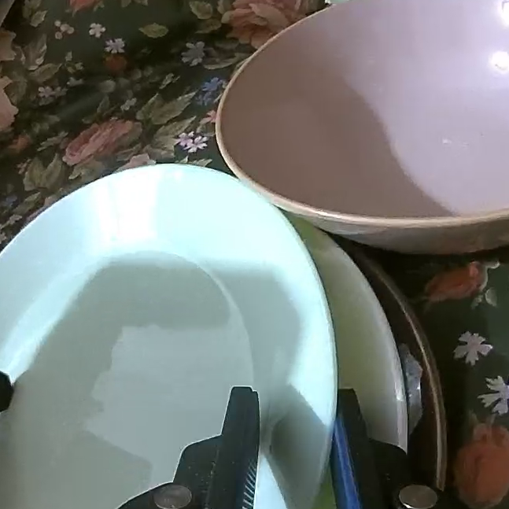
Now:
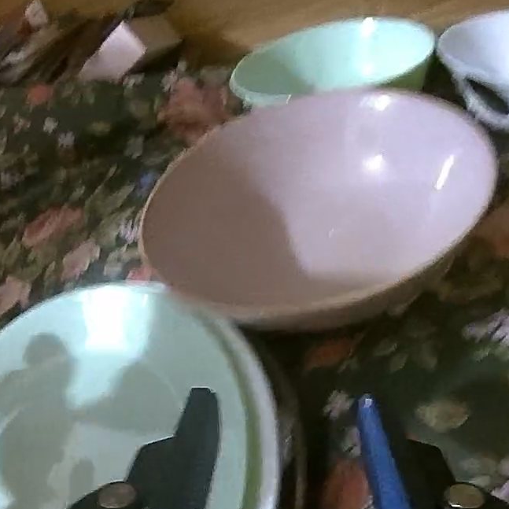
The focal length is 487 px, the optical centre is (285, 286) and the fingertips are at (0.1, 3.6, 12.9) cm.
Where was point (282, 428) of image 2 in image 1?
[408, 374]
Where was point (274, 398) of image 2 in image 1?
[393, 336]
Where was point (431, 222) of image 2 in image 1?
out of view
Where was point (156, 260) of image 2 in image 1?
[237, 158]
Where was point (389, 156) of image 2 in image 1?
out of view
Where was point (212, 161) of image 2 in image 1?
[295, 54]
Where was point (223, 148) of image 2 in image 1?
[308, 40]
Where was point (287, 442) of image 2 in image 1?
[416, 392]
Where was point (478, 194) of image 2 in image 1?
out of view
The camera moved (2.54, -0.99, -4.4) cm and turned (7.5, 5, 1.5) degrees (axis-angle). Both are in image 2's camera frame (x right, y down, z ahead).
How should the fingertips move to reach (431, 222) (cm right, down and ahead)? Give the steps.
Match in image 1: out of view, so can't triangulate
Depth ≈ 21.6 cm
Right of the camera ≈ 6.7 cm
Down from the camera ≈ -3.0 cm
Offset = (right, down, depth) − fingertips = (6.7, -3.0, 21.6) − (0.1, 3.6, 12.9) = (6.6, -6.6, 8.7) cm
Between the fingers? no
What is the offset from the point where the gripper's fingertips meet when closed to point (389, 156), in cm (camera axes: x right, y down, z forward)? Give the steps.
Match in image 1: out of view, so can't triangulate
Depth ≈ 24.2 cm
Right of the camera ≈ 5.4 cm
Down from the camera ≈ -6.7 cm
Offset = (right, down, depth) − fingertips = (5.4, -6.7, 24.2) − (0.1, 3.6, 12.9) = (5.3, -10.3, 11.3) cm
Between the fingers? no
